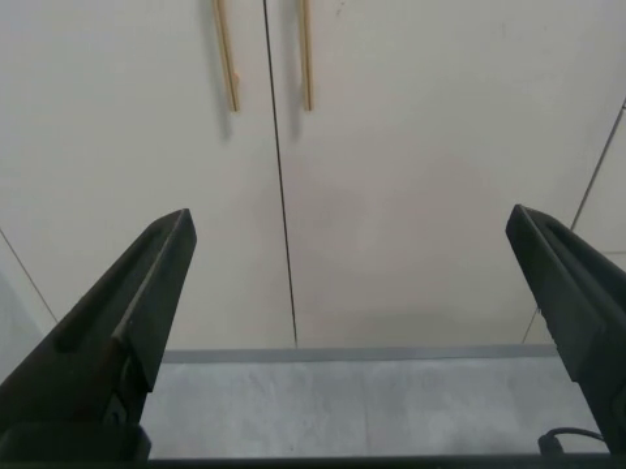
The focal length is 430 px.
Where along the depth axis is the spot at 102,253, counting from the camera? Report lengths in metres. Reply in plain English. The spot at 102,253 has a depth from the camera of 0.597 m.
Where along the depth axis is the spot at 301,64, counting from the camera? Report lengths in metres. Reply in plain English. The spot at 301,64 has a depth from the camera of 0.420 m.
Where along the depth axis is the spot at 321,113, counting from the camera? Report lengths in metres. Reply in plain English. The spot at 321,113 has a depth from the camera of 0.478 m.
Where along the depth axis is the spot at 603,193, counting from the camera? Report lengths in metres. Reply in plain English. The spot at 603,193 has a depth from the camera of 0.546 m.
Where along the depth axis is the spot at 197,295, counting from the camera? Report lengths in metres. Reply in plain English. The spot at 197,295 has a depth from the camera of 0.649 m.
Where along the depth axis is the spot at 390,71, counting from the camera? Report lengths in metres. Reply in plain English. The spot at 390,71 has a depth from the camera of 0.449 m.
